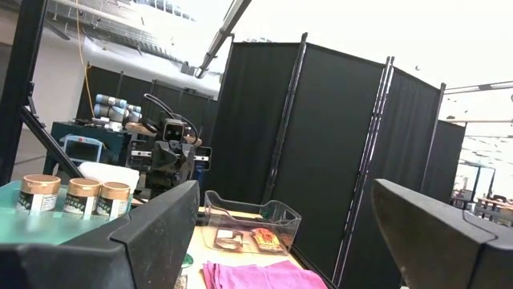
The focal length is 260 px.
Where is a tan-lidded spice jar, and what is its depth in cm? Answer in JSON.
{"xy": [40, 185], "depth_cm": 49.1}
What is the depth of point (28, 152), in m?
3.518
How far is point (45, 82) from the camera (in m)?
4.276
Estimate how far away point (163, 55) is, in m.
4.708
